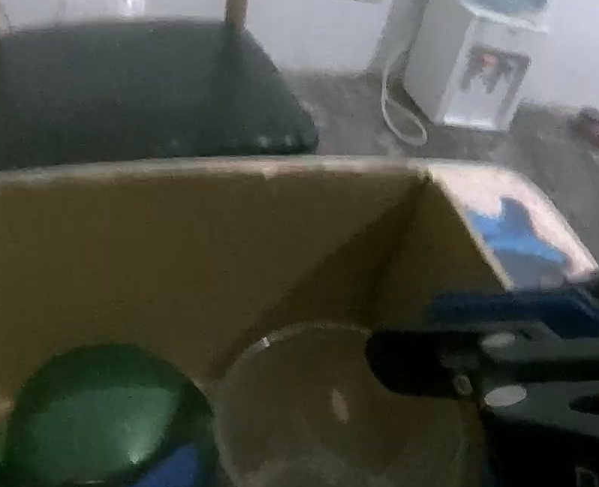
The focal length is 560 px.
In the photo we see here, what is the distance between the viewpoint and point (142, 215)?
18.7 centimetres

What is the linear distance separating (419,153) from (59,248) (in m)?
1.25

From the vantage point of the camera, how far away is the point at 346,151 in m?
1.29

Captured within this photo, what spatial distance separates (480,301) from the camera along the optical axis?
0.426 ft

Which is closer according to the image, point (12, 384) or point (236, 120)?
point (12, 384)

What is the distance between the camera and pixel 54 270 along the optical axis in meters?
0.19

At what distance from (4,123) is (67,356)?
1.276ft

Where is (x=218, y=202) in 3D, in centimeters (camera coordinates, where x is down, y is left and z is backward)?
(-1.4, 2.8, -19.2)

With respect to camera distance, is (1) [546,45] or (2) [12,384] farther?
(1) [546,45]

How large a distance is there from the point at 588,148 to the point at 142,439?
180.1 centimetres

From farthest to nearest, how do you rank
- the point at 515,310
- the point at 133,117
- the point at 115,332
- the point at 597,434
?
the point at 133,117
the point at 115,332
the point at 515,310
the point at 597,434

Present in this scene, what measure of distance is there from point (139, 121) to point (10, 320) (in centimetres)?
33.6

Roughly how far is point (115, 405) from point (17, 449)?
4.0 centimetres

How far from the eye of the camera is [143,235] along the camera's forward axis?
0.630 ft

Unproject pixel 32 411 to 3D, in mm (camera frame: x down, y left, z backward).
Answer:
(53, 91, -169)

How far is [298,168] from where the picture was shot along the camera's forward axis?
194 millimetres

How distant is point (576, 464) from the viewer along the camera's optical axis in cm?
6.3

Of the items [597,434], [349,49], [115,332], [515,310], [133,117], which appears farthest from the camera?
[349,49]

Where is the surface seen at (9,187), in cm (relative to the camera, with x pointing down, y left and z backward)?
(-2.1, 9.3, -16.4)

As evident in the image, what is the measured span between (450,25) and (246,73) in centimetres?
95.9

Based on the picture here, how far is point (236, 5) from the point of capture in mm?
723

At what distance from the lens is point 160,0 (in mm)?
1377

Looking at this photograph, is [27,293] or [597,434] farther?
[27,293]
